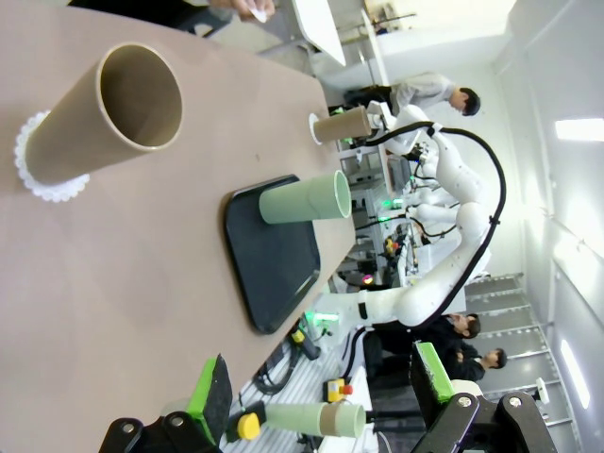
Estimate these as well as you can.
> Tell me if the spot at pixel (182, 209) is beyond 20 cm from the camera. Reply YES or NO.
YES
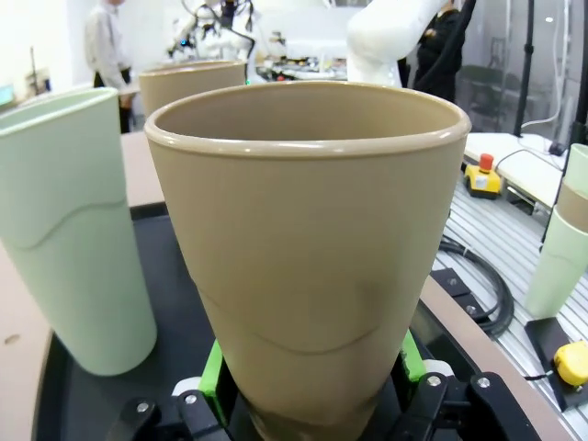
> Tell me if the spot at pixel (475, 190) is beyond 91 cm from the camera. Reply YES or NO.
NO
